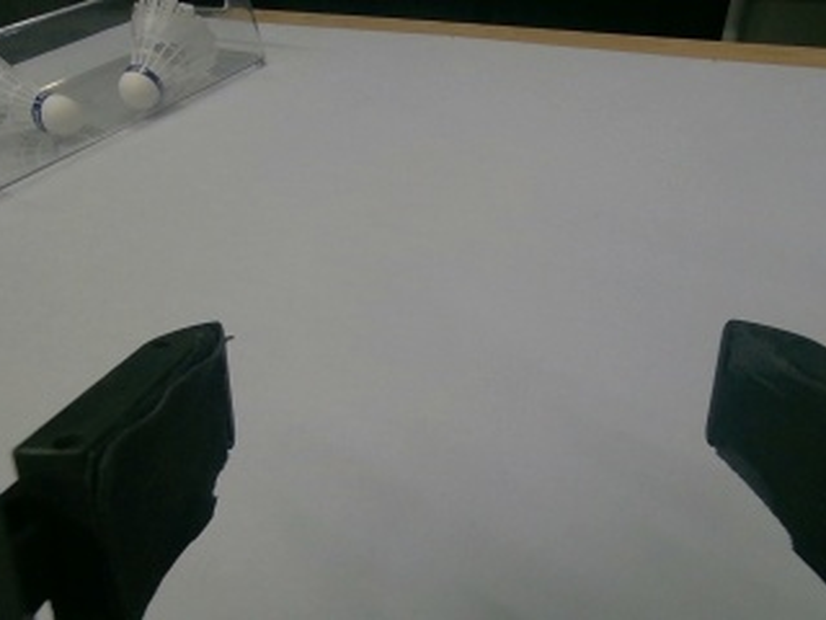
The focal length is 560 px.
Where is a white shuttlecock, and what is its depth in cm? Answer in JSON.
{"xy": [174, 50], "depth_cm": 40.0}
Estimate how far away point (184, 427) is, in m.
0.07
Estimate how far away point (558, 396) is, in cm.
18.0
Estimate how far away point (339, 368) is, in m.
0.20
